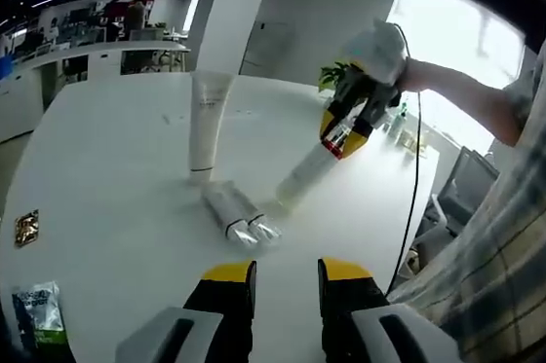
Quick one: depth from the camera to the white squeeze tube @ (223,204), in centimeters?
approximately 27.9 centimeters

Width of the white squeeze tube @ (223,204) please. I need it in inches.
approximately 1.5 inches

